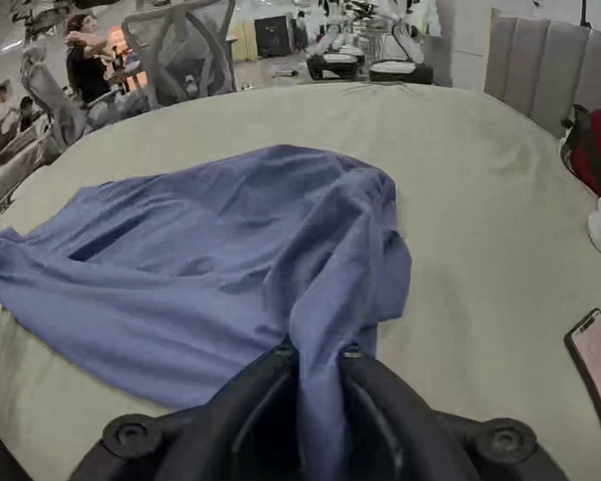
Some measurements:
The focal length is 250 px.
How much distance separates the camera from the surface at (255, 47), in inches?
218.7 inches
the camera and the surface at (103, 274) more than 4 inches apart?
yes
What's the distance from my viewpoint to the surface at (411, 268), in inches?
8.9 inches
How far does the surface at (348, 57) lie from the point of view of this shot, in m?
2.793 meters
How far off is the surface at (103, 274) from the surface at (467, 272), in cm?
36.4 centimeters
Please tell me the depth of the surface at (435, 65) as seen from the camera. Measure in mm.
2383 millimeters
